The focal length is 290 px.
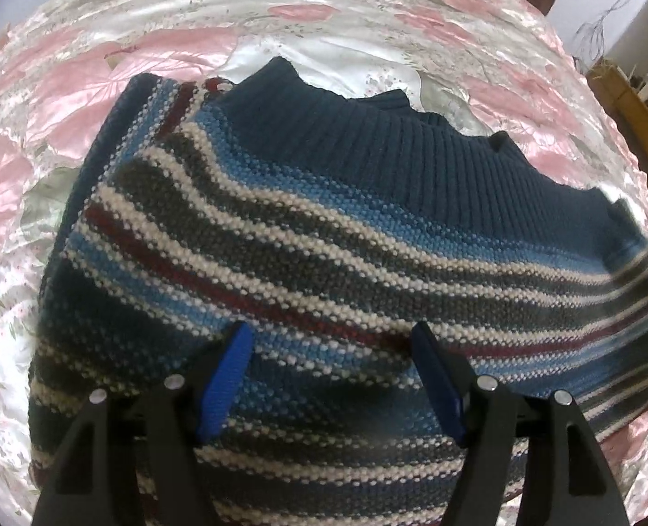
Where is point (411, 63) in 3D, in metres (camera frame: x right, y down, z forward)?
(0.091, -0.210, 0.235)

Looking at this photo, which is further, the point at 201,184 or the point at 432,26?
the point at 432,26

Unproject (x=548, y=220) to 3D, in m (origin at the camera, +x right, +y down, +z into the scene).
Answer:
(0.177, -0.033, 0.172)

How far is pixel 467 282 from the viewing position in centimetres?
13.7

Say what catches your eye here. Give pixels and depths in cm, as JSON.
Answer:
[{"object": "small knitted sweater", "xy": [329, 240], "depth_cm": 12.7}]

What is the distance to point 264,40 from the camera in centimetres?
18.7

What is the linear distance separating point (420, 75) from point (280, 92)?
16.5cm

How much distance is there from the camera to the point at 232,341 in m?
0.094

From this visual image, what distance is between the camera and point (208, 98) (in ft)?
0.474

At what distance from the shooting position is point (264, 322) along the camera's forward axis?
11.2 cm

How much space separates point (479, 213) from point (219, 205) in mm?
152

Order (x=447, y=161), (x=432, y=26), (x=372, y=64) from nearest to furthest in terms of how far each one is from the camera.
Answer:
(x=447, y=161)
(x=372, y=64)
(x=432, y=26)

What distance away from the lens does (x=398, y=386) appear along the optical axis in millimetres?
115

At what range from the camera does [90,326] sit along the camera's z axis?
0.278 feet

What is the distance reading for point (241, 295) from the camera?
113 millimetres

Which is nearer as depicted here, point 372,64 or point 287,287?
point 287,287

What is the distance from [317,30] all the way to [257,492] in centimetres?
35.9

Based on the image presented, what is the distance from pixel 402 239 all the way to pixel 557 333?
13.5cm
